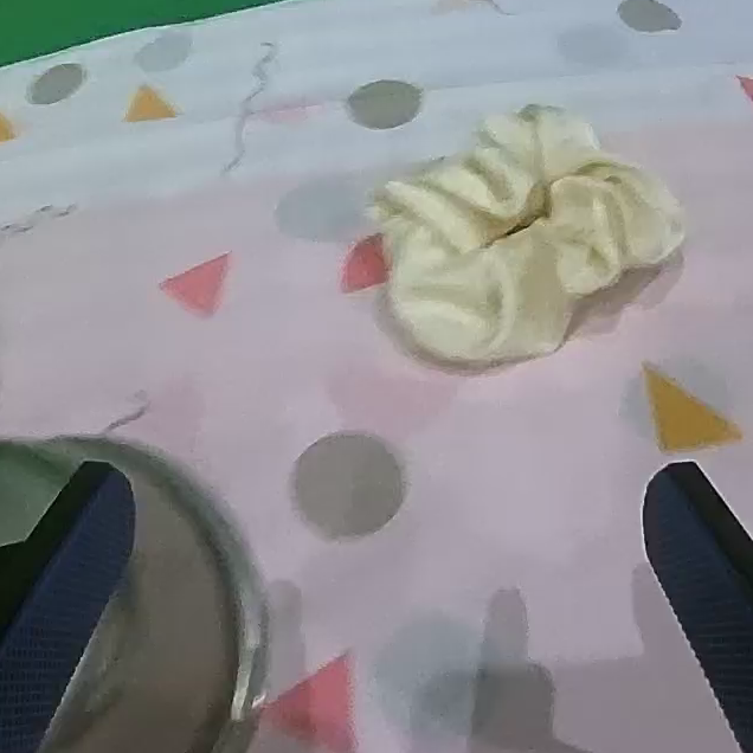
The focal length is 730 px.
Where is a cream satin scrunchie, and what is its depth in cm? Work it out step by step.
Pixel: (495, 240)
Edge pixels: (452, 158), (574, 307)
Size in pixels = √((574 - 452)² + (307 - 158)²) = 193 px
Actual size ≈ 6.0 cm
Distance = focal length × actual size / size in pixels = 730 × 6.0 / 193 = 22.7 cm
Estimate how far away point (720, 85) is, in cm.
28.9
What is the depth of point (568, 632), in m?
0.162
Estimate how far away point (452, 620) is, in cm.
16.8
